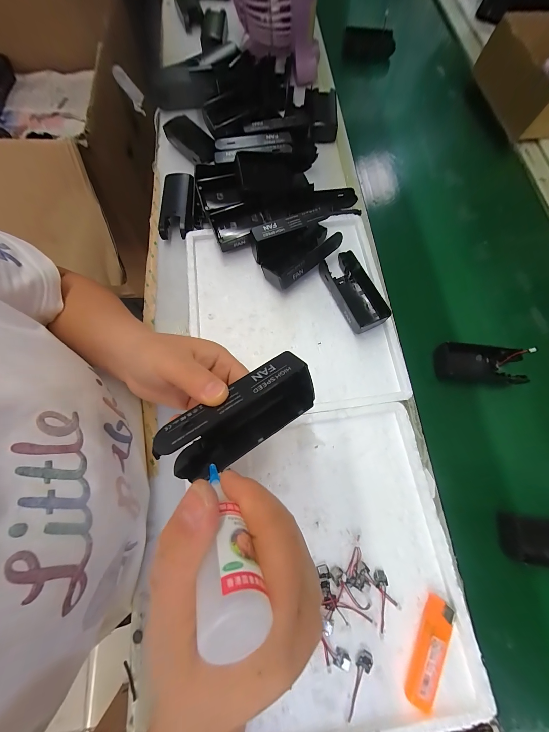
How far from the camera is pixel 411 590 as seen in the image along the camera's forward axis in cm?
24.5

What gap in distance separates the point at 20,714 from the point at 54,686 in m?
0.022

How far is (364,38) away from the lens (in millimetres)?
644

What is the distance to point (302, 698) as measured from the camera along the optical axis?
22.3 cm

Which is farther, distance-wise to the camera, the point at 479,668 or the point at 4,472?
the point at 479,668

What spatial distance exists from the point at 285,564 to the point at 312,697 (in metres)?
0.249

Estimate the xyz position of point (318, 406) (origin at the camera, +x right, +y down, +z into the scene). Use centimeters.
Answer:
(5.0, 4.7, 29.4)

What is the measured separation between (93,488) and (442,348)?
15.84 inches

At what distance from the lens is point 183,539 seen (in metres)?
0.093

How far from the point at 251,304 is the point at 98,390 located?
196 mm

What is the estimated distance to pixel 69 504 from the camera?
0.175m

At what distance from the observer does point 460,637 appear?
232 millimetres

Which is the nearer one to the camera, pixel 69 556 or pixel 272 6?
pixel 69 556

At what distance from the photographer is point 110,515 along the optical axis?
0.194m

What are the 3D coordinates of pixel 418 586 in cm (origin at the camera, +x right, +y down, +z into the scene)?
(13.9, 21.3, 24.6)

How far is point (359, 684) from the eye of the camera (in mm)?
225

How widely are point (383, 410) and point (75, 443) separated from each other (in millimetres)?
292

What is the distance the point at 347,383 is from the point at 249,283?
0.183 metres

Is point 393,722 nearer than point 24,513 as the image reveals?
No

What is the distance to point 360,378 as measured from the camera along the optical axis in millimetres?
310

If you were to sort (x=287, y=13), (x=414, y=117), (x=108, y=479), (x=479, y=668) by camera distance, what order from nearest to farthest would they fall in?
(x=108, y=479) → (x=479, y=668) → (x=287, y=13) → (x=414, y=117)

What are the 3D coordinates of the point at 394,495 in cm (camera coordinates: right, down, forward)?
(12.7, 13.8, 27.0)

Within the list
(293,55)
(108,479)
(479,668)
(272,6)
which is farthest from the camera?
(293,55)
